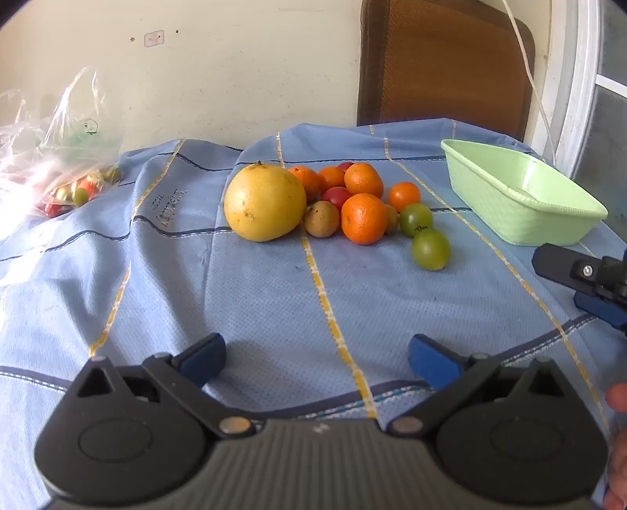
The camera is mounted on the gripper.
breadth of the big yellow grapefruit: 6.0 cm
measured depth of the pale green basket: 18.2 cm
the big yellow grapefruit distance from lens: 19.4 cm
